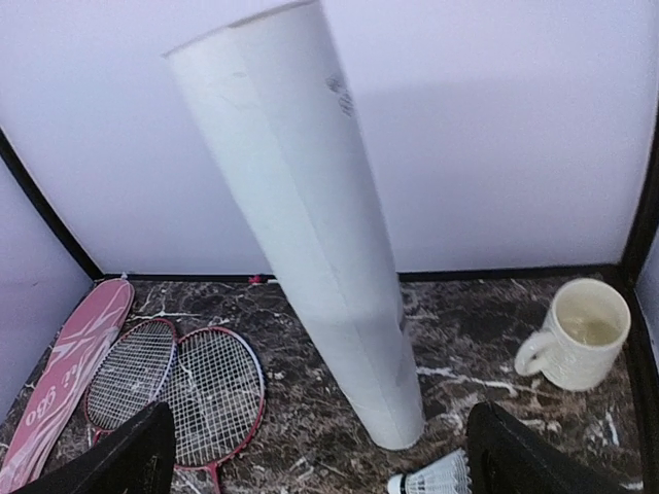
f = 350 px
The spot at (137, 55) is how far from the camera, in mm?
397 mm

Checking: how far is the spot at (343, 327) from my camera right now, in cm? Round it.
19 cm

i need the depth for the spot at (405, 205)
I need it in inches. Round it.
18 in

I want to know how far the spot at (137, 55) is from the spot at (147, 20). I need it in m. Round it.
0.06 m

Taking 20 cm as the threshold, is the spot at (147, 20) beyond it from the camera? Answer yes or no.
yes

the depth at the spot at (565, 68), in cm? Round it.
28 cm

